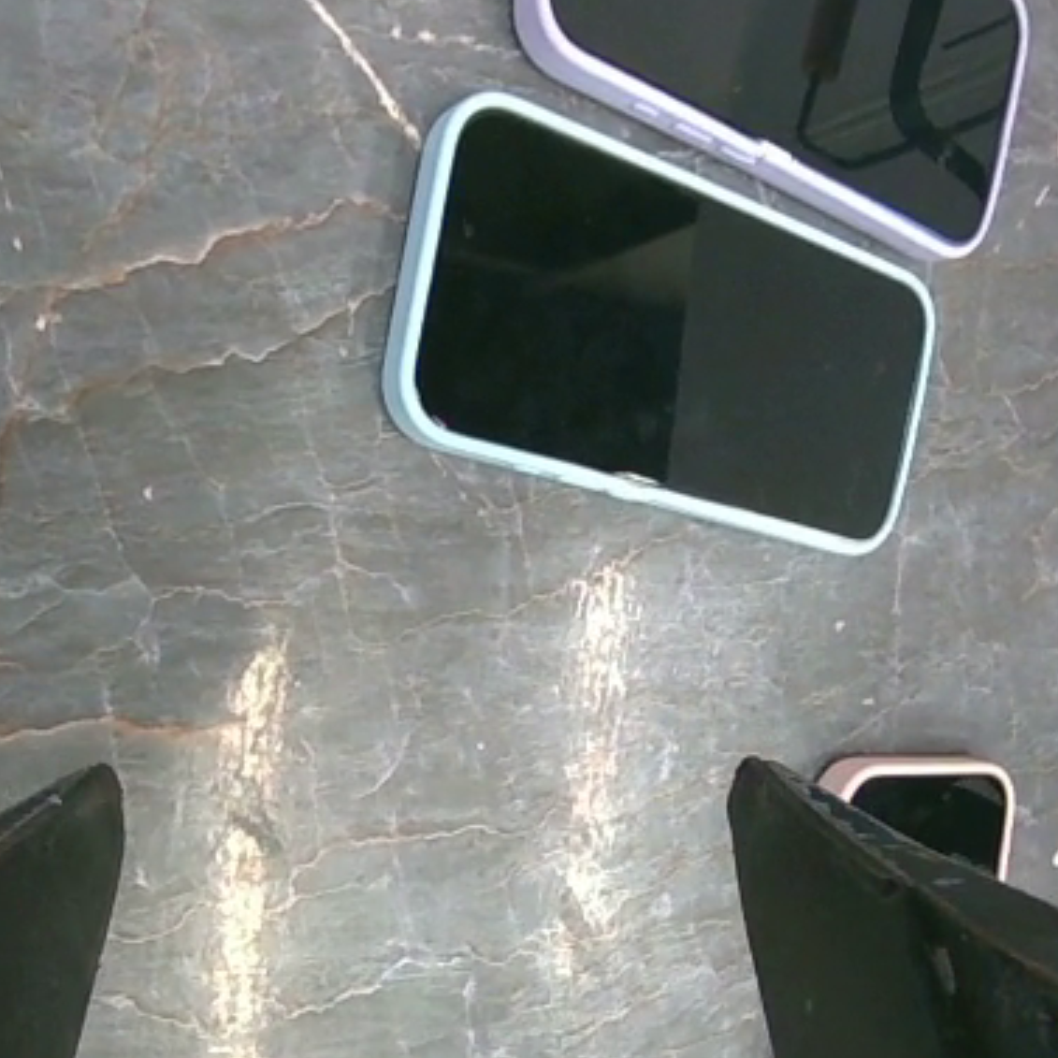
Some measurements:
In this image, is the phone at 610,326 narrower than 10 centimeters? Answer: Yep.
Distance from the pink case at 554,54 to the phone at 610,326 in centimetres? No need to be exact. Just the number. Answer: 6
